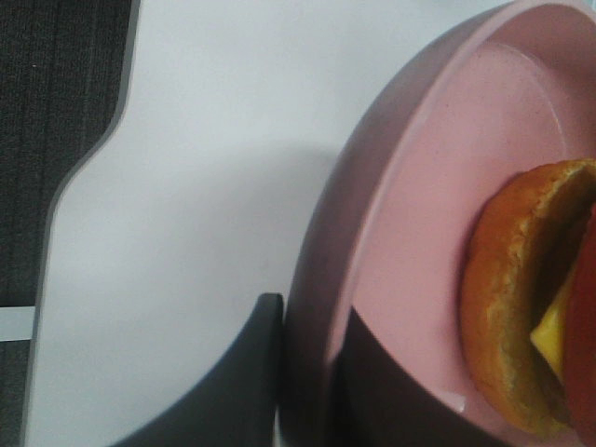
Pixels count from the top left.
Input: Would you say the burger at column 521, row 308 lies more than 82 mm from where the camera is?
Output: yes
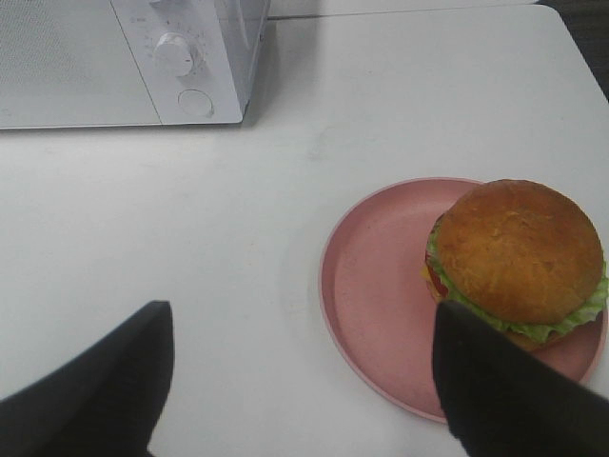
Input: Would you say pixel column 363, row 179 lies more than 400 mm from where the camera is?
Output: yes
